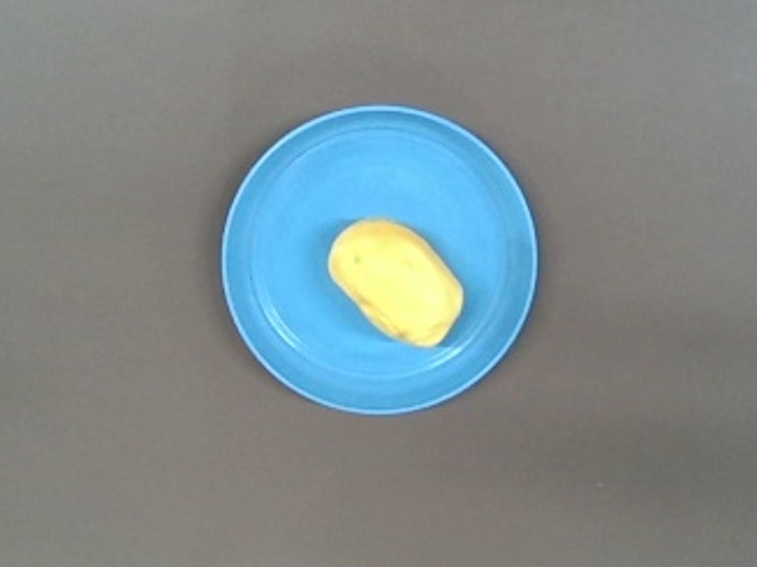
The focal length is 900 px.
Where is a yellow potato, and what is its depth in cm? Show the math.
Position in the image: (385, 264)
Endpoints: (350, 227), (445, 334)
Size in the image = √((445 − 350)² + (334 − 227)²) = 143 px
Real size ≈ 8.7 cm
Distance = focal length × real size ÷ size in the image = 900 × 8.7 ÷ 143 = 54.8 cm
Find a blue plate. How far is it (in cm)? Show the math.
Position in the image: (371, 160)
Endpoints: (223, 259), (535, 259)
Size in the image = 535 − 223 = 312 px
Real size ≈ 19.7 cm
Distance = focal length × real size ÷ size in the image = 900 × 19.7 ÷ 312 = 56.8 cm
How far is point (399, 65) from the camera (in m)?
0.557
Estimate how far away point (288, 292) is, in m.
0.582
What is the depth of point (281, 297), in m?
0.583
